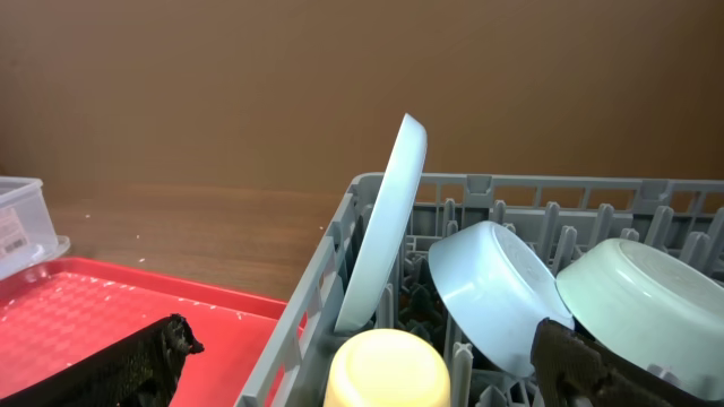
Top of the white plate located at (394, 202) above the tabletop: 20.2 cm
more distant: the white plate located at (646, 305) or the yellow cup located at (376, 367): the white plate
